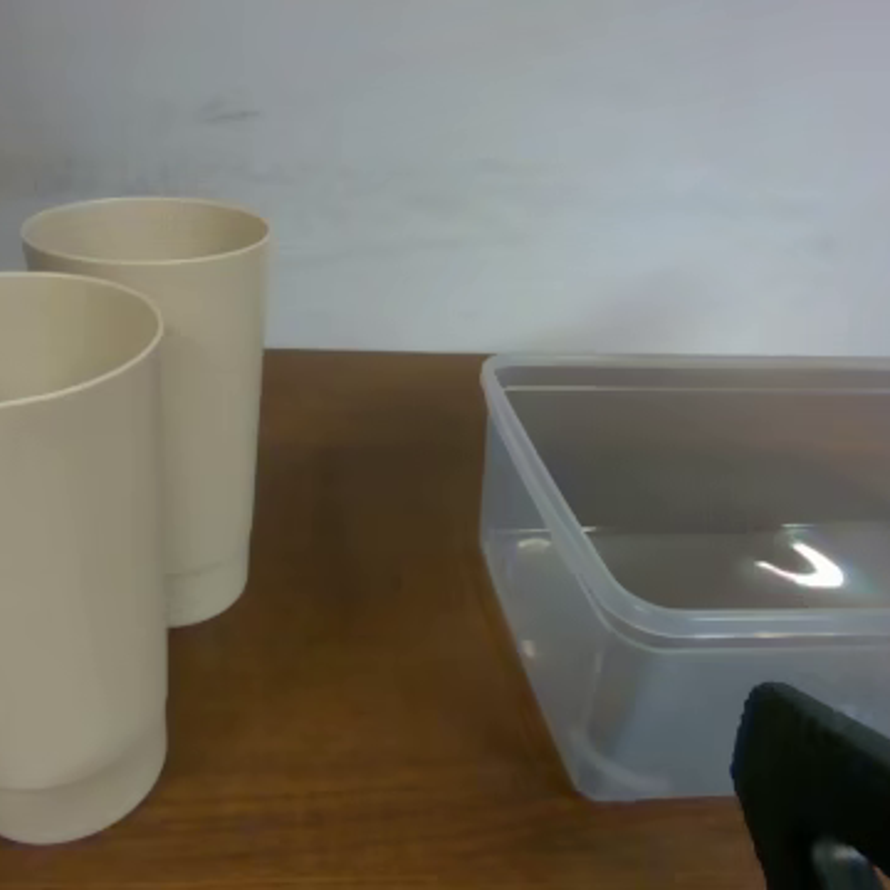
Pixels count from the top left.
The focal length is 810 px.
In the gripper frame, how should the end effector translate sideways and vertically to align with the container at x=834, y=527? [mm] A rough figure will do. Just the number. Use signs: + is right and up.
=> (267, -166)
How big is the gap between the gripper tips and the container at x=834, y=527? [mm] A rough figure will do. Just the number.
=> 443
